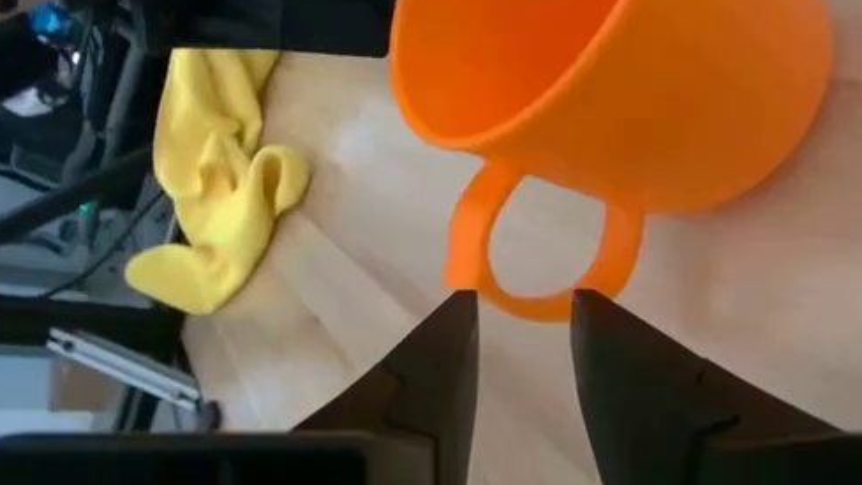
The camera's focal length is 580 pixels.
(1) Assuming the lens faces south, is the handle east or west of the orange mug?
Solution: east
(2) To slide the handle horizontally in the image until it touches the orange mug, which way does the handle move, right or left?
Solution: right
